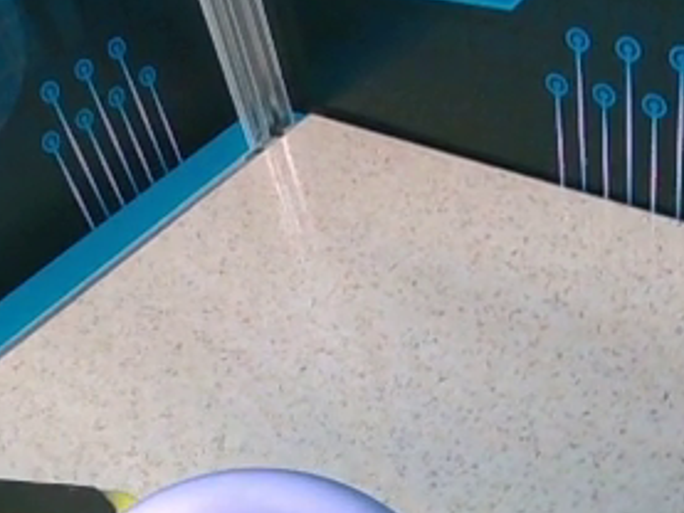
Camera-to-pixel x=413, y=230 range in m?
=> 0.755m
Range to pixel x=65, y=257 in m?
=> 0.842m
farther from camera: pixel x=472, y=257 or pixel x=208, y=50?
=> pixel x=208, y=50
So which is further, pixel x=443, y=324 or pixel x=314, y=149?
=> pixel x=314, y=149
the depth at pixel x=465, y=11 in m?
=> 0.728m
